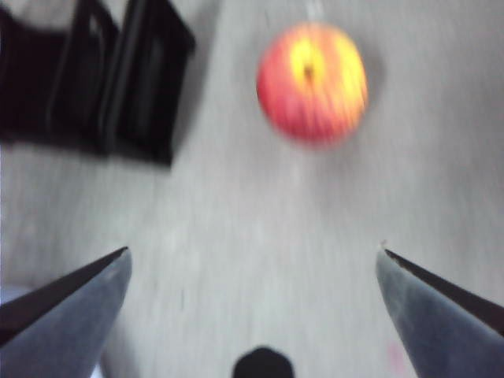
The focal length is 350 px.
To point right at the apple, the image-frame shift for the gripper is up.
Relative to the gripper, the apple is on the right.
